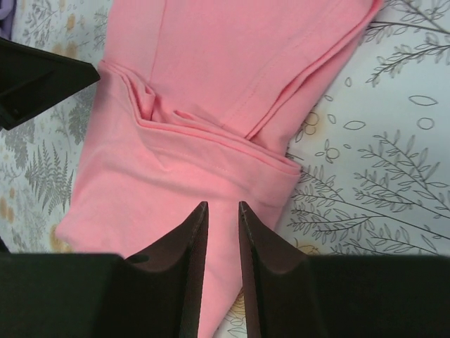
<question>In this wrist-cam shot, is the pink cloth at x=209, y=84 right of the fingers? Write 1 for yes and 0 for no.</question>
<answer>0</answer>
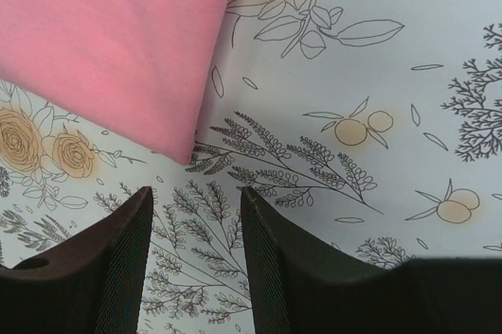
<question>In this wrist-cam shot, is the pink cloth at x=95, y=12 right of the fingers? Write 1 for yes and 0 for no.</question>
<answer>0</answer>
